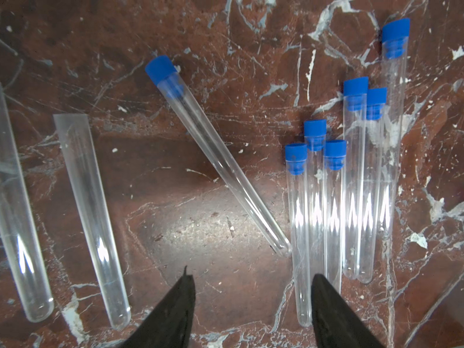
The gripper-frame move from the fingertips to the test tube at 160,69 is 5 centimeters left, 9 centimeters up and 6 centimeters forward.
In this image, the blue cap at 296,150 sits on the gripper's right.
Before approaching the bare tube at 72,124, the arm must first move 11 centimeters left and 6 centimeters up.
